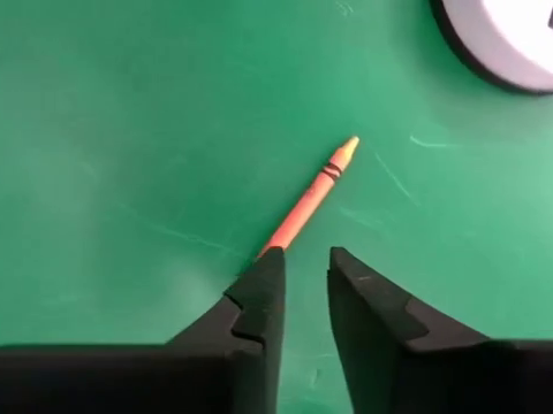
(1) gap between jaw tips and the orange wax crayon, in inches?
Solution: I estimate 3.1 inches.
